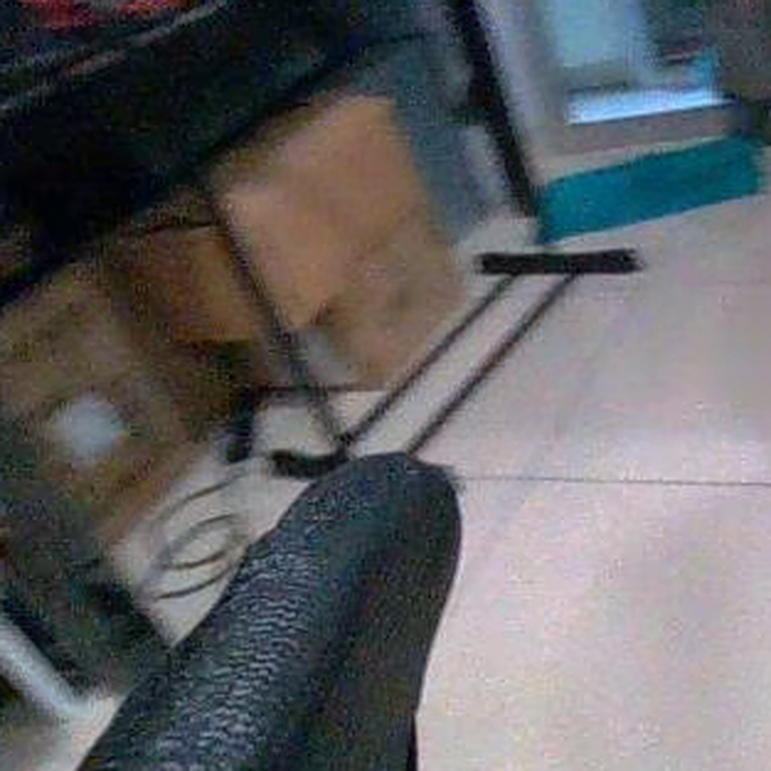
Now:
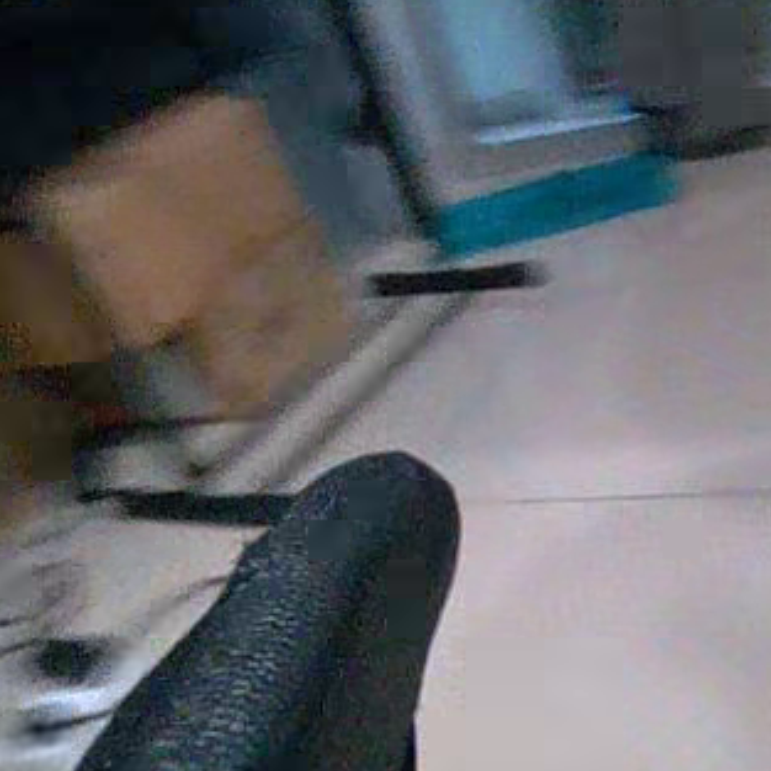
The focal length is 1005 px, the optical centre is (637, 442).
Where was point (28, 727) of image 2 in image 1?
hidden
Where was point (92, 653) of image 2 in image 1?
hidden
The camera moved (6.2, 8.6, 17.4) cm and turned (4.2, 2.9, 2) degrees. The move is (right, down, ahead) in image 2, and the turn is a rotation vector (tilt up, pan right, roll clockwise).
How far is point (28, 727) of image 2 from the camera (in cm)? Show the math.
Same point in image 1: hidden, so can't triangulate
Depth ≈ 98.5 cm
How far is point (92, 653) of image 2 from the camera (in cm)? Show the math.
Same point in image 1: hidden, so can't triangulate
Depth ≈ 104.3 cm
